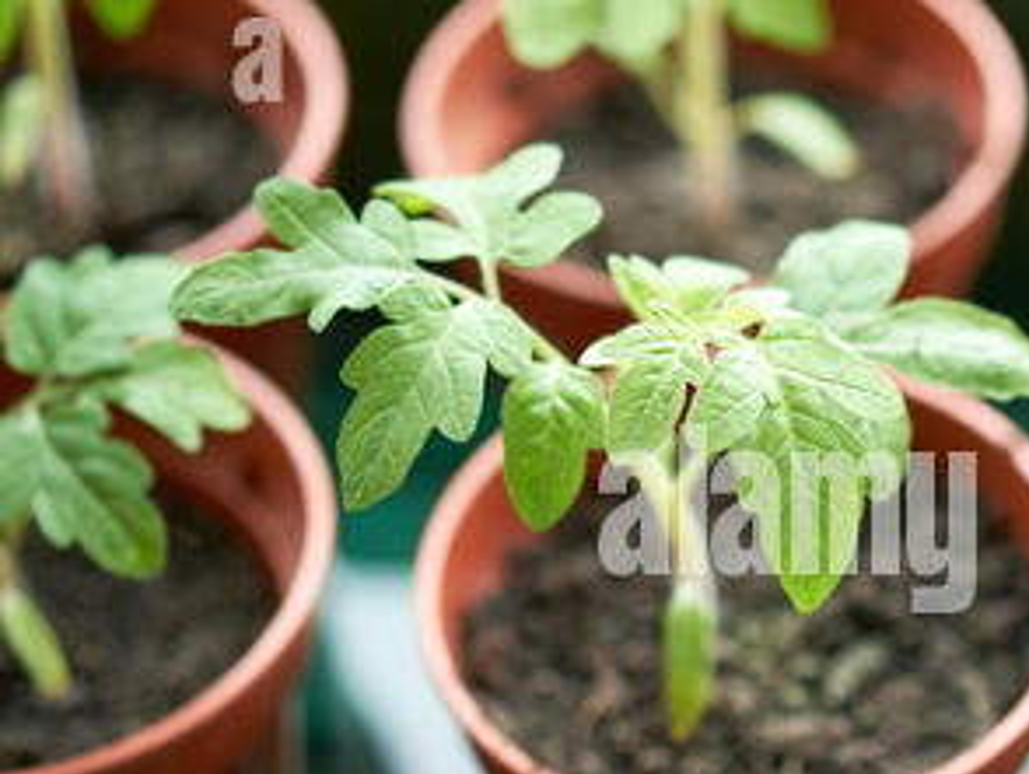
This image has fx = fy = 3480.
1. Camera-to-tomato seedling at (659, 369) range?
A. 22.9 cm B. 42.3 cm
B
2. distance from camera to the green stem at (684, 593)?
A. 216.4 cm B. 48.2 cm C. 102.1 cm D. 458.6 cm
B
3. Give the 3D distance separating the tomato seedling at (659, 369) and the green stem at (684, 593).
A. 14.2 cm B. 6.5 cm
B
